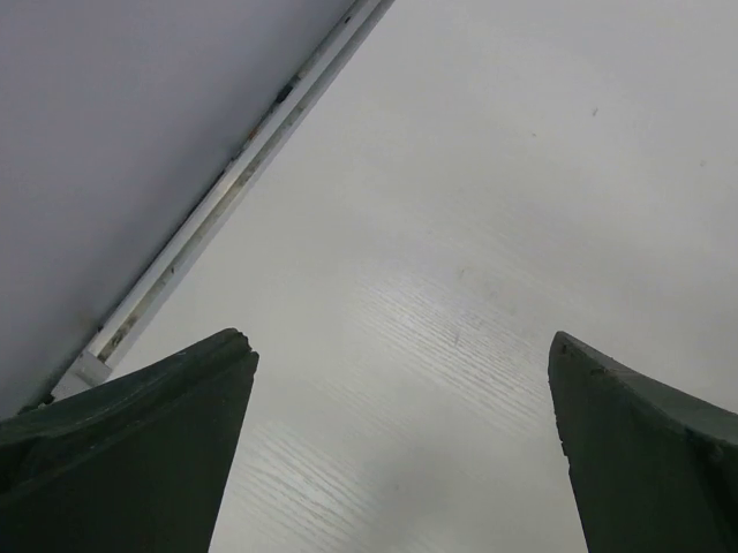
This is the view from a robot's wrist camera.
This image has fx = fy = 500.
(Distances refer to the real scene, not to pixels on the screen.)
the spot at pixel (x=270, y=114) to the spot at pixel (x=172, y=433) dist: 0.37 meters
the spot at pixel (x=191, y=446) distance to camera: 0.11 meters
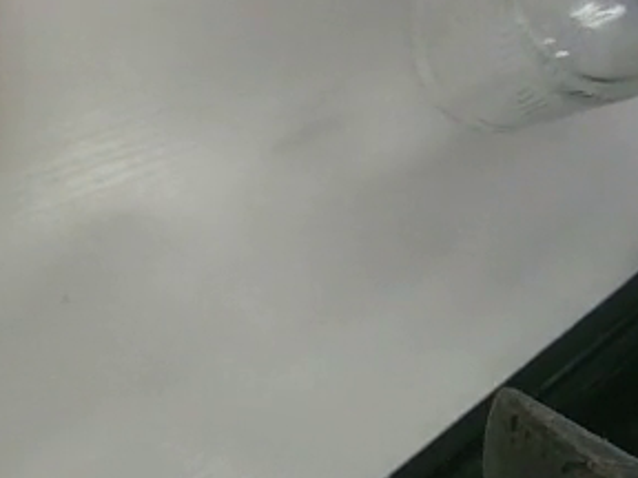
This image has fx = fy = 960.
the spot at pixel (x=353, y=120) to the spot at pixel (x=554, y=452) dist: 0.39 meters
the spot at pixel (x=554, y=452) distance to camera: 0.12 meters
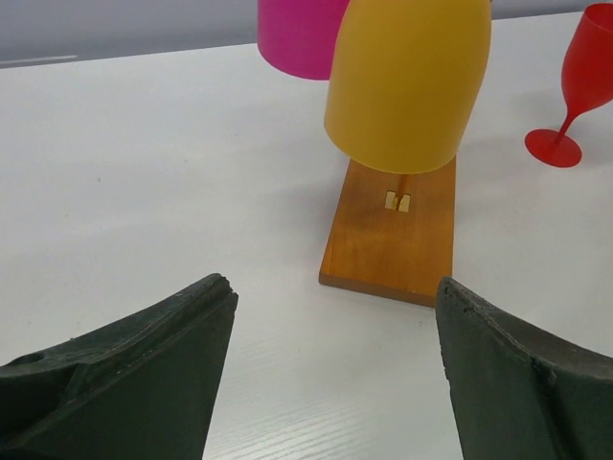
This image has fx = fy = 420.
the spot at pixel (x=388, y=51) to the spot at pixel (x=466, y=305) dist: 0.13 meters
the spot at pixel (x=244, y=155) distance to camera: 0.50 meters
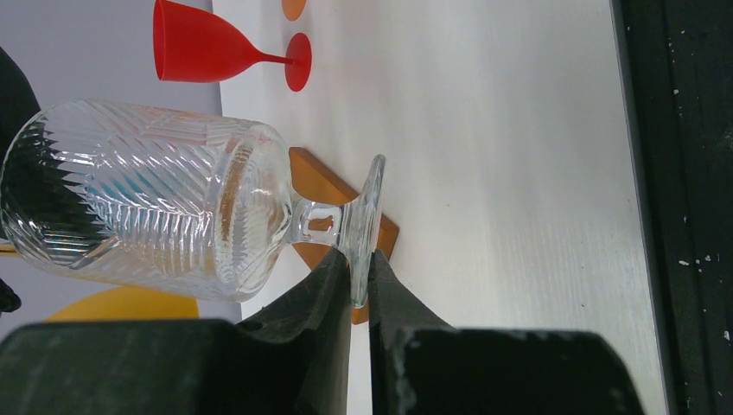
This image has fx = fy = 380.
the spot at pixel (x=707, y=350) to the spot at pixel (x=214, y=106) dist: 0.83 meters
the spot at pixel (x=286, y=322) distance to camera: 0.08 meters
